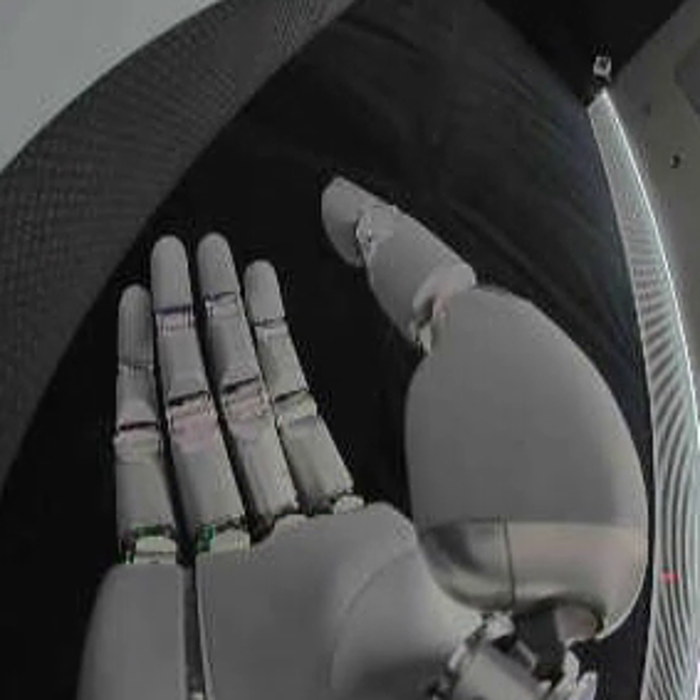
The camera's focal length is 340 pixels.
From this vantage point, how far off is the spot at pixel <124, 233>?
10.2 inches
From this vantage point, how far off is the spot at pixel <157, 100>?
8.1 inches
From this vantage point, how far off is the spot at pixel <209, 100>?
11.3 inches
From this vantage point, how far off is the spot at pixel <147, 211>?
11.1 inches
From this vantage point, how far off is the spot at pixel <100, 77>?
5.4 inches
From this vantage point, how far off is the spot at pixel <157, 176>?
10.6 inches
